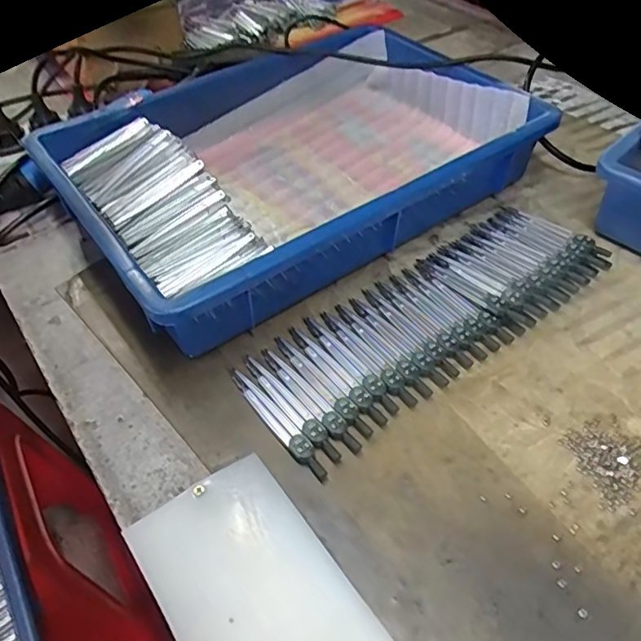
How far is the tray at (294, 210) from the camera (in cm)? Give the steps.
Endpoints: (149, 324), (548, 103)
Physical size ~ 42.9 cm
Apparent size = sqrt((548 - 149)**2 + (324 - 103)**2) = 456 px
Focal length ~ 550 px
Depth = focal length * physical size / apparent size = 550 * 42.9 / 456 = 51.7 cm
